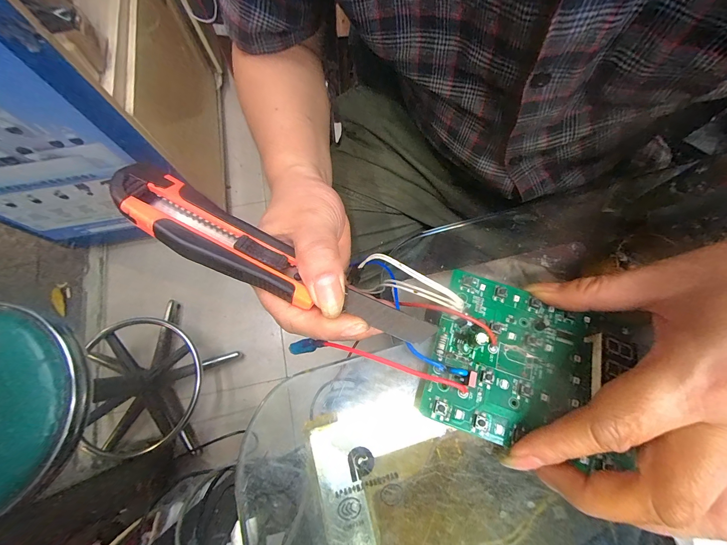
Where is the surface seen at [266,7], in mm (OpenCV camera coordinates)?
(-85, -232, 267)

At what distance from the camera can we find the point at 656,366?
128 millimetres

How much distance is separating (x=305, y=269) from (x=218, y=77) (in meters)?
1.451

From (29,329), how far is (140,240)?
731 millimetres

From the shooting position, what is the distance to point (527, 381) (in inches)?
6.80

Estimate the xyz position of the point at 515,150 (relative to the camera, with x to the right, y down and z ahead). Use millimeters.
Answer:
(150, -120, 302)

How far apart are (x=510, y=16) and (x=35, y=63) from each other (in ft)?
2.164

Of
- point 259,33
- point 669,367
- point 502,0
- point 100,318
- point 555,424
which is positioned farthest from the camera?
point 100,318

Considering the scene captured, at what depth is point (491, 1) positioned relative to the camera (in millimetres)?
215

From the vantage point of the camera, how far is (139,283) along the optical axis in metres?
1.062

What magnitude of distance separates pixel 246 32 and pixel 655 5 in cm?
30.8

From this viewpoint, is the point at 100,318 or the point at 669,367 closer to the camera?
the point at 669,367

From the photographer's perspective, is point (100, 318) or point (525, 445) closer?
point (525, 445)

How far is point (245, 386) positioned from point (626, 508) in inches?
38.88

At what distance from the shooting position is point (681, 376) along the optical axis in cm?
12.1

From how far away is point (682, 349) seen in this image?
125mm

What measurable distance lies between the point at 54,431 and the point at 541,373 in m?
0.634

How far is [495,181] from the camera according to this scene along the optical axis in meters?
0.343

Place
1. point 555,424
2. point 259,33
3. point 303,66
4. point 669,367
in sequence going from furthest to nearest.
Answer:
point 303,66
point 259,33
point 555,424
point 669,367

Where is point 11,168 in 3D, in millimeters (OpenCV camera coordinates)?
(-787, -233, 683)

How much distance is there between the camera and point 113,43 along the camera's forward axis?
0.641 m

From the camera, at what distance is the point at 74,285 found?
123.8 cm

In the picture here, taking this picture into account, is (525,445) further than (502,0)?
No
